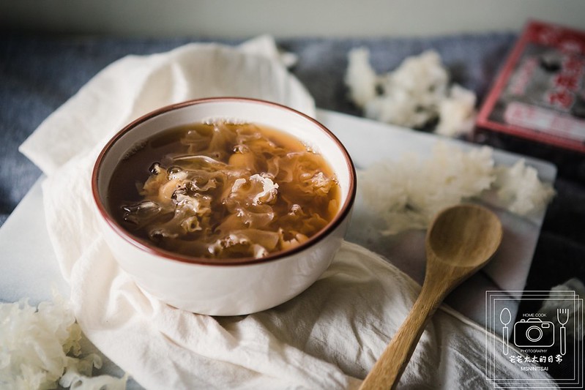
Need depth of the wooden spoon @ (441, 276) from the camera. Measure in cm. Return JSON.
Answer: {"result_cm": 45.7}
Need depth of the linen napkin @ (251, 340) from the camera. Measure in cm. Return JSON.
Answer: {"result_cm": 41.4}
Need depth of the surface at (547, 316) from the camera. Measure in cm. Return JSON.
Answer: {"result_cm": 47.9}
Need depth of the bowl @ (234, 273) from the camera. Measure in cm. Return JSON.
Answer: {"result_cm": 38.5}
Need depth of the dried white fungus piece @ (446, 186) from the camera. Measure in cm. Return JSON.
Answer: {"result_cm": 51.8}
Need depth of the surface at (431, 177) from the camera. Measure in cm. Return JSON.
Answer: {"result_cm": 52.4}
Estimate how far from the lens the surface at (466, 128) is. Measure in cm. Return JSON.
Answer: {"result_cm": 63.0}
